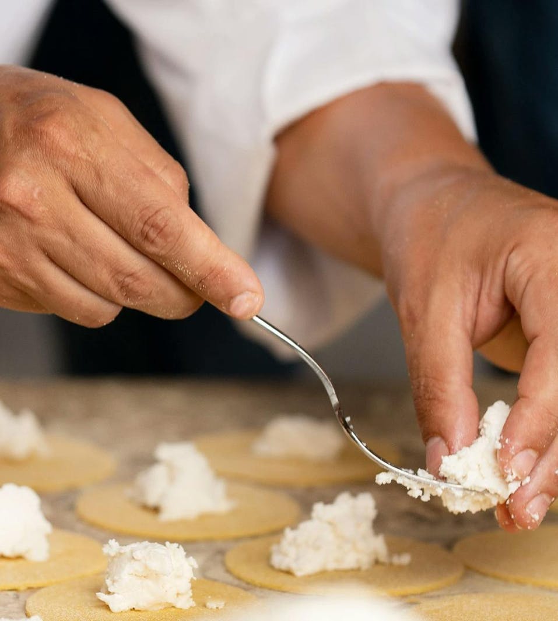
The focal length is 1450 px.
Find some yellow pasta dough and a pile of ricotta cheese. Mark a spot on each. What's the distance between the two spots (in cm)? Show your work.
Yellow pasta dough: at (351, 581), depth ≈ 57.1 cm
Pile of ricotta cheese: at (468, 470), depth ≈ 53.6 cm
Difference in the image plane ≈ 6.3 cm
Depth difference = 57.1 − 53.6 = 3.5 cm
Straight-line distance = √(difference in the image plane² + depth difference²) = √(6.3² + 3.5²) = 7.2 cm
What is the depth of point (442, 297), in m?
0.57
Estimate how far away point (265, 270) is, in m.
0.83
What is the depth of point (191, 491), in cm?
65.2
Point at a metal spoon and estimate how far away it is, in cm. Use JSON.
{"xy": [347, 419], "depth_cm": 58.2}
